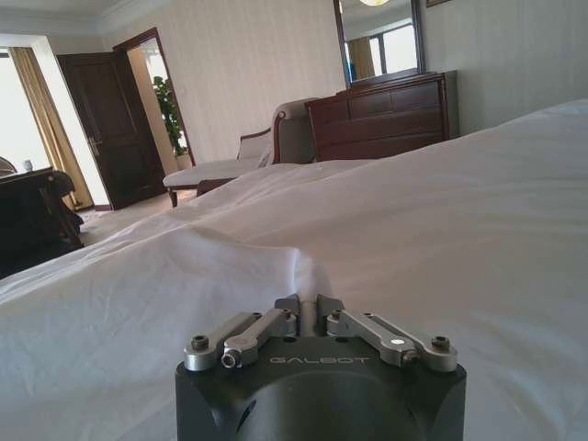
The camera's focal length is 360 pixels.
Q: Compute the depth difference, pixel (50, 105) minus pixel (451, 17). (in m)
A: Roughly 1.97 meters farther from the camera.
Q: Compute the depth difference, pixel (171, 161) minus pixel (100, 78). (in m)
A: Roughly 0.91 meters farther from the camera.
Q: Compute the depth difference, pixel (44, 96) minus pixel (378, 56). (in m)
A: Roughly 1.56 meters farther from the camera.
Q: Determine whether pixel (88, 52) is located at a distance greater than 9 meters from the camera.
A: no
